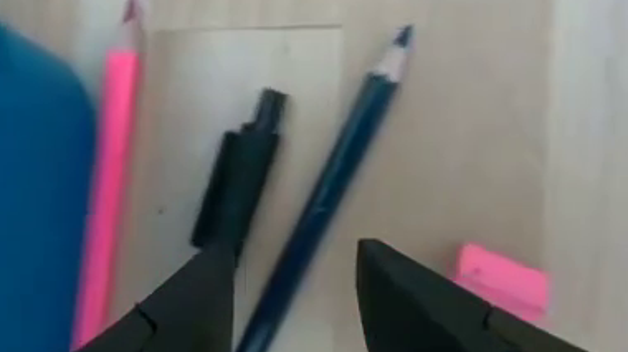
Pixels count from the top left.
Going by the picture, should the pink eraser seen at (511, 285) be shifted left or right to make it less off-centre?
left
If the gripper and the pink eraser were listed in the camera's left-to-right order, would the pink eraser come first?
no
